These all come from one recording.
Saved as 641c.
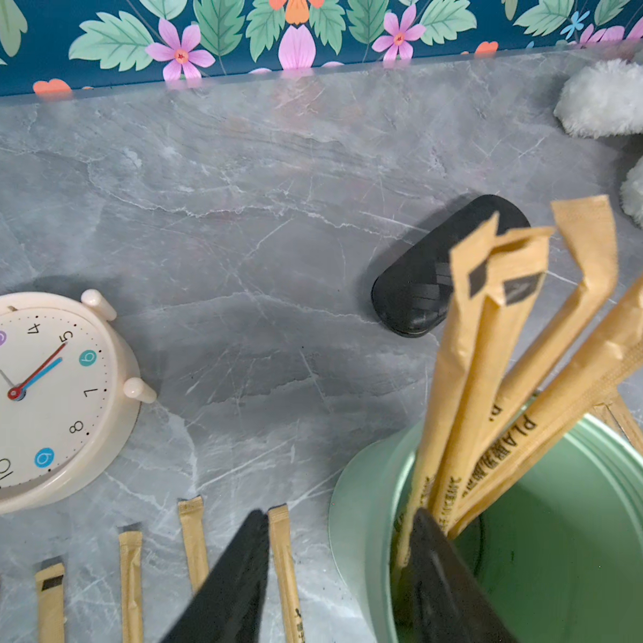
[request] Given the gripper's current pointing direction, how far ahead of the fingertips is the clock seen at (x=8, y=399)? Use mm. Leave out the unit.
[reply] 113
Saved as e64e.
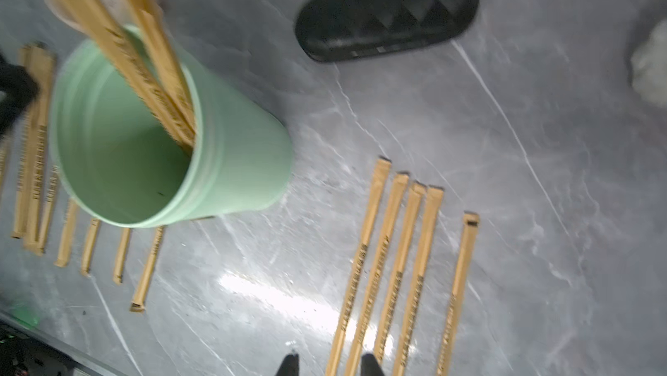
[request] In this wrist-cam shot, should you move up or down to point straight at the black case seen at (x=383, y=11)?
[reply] up
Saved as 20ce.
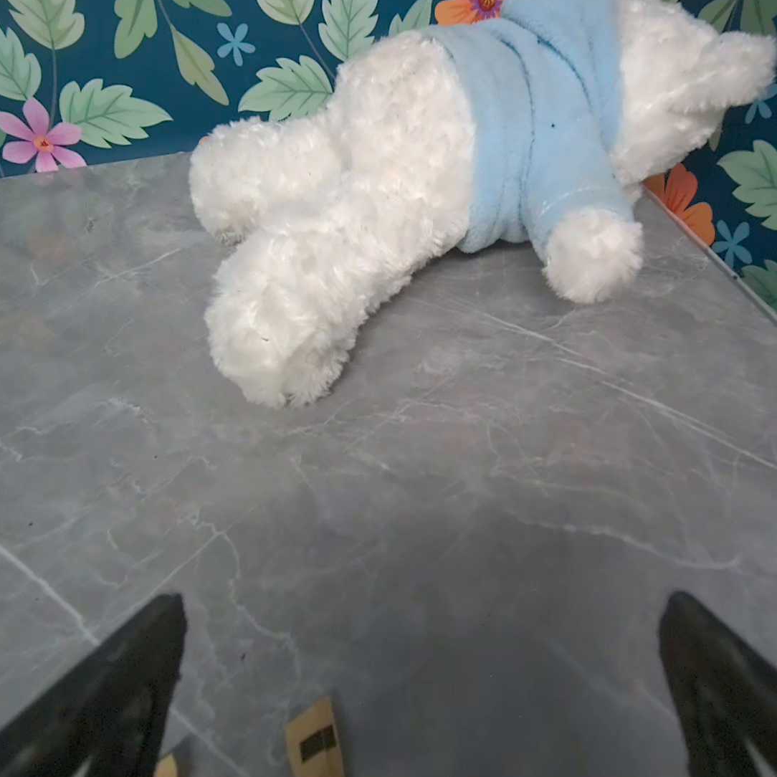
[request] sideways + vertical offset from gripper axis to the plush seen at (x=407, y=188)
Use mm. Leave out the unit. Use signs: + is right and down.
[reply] -2, -50
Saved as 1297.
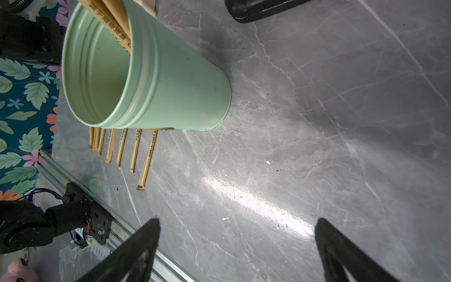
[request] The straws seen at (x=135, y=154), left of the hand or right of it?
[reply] left
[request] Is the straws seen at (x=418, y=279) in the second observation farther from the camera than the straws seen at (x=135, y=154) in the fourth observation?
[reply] nope
